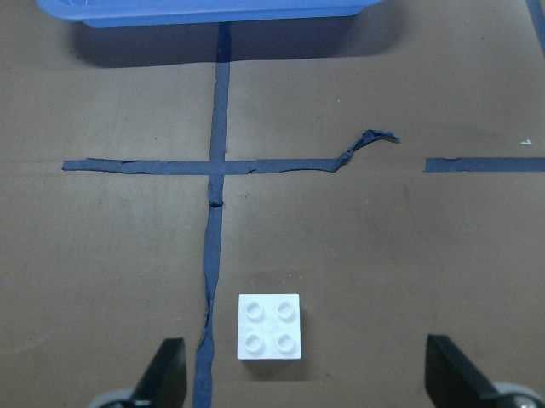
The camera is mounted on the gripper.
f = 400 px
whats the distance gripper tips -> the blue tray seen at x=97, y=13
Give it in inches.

10.0 inches

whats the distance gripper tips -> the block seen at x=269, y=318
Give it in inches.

1.8 inches

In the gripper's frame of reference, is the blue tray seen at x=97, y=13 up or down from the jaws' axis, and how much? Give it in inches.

up by 6.9 inches

